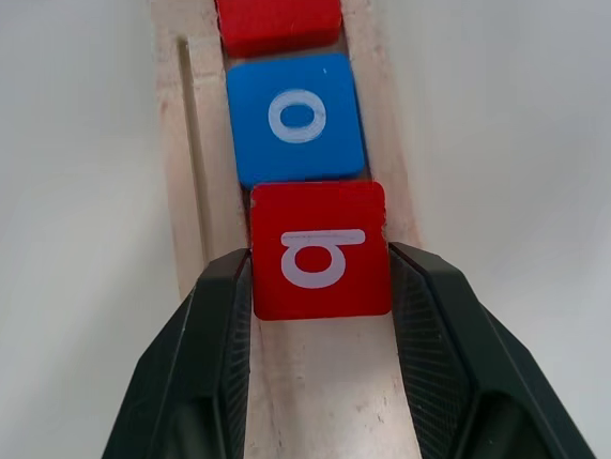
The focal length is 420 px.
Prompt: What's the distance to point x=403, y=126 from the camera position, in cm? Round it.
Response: 11 cm

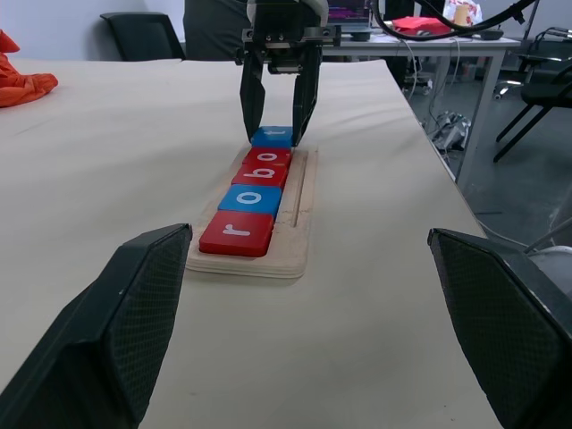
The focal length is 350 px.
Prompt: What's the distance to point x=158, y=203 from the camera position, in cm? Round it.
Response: 22 cm

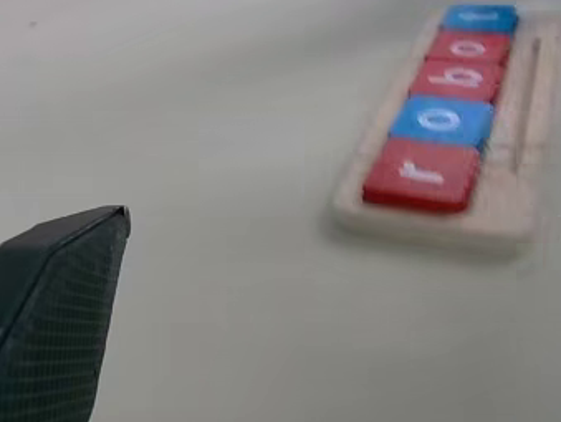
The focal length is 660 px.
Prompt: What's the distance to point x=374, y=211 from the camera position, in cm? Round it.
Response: 20 cm

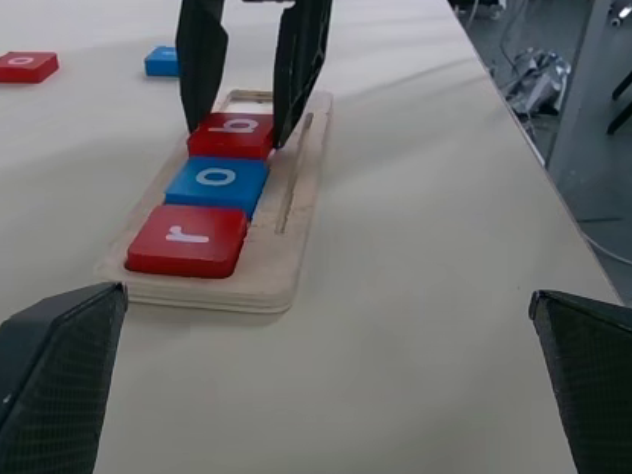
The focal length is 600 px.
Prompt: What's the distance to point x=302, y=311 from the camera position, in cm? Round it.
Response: 17 cm

